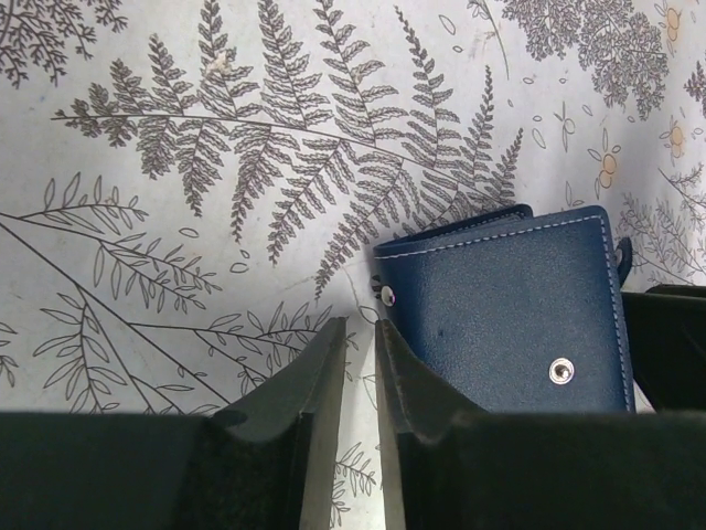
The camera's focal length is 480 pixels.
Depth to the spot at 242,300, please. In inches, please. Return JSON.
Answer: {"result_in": 5.4}
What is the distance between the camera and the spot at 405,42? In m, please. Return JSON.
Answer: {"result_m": 0.163}
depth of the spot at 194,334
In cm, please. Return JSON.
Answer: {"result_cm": 13.2}
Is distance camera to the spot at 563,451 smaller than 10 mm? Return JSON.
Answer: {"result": false}
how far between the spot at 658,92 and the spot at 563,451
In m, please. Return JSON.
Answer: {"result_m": 0.266}
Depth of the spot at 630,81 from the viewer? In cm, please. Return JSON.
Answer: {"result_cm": 22.3}
